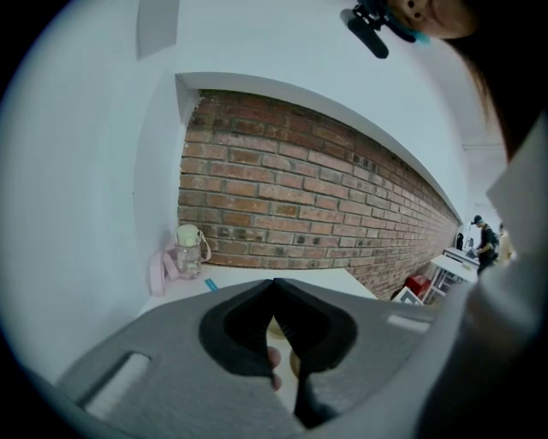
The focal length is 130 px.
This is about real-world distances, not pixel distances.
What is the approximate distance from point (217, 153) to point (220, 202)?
0.592 ft

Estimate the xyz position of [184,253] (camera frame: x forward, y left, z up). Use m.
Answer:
(0.353, 0.281, -0.110)

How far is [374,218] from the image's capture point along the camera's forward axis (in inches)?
24.49

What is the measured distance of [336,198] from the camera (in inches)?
21.58

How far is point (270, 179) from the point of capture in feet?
1.563

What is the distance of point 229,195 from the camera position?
46.0 cm

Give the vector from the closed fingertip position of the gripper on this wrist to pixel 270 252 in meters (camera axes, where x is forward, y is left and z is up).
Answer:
(0.428, 0.024, -0.092)

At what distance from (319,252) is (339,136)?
54.5 centimetres

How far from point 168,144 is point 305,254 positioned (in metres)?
0.682

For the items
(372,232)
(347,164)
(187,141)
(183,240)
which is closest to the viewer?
(183,240)

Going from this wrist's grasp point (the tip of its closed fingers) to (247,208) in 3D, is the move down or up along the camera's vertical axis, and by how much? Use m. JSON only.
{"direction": "up", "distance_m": 0.090}

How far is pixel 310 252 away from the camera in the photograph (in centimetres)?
57.7

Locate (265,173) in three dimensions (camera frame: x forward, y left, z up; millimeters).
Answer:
(468, 30, 168)

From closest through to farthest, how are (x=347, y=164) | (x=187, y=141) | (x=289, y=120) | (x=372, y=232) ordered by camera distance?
1. (x=187, y=141)
2. (x=289, y=120)
3. (x=347, y=164)
4. (x=372, y=232)

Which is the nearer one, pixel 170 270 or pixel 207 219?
pixel 170 270

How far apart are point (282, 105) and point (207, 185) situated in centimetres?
43.0

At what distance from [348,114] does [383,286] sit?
1235 mm

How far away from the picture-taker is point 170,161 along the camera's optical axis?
0.352 m

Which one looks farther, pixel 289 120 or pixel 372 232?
pixel 372 232

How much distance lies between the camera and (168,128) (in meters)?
0.288

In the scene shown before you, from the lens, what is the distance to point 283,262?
56.2 centimetres

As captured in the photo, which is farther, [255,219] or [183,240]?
[255,219]

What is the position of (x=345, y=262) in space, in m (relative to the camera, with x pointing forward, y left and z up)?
(0.639, -0.394, -0.245)

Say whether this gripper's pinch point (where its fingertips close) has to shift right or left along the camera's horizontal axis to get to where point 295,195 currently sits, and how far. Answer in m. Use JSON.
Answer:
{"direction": "right", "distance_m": 0.080}

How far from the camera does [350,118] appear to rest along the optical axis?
381 millimetres

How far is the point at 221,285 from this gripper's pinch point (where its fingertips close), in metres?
0.391

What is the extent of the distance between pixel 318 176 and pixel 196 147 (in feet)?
1.601
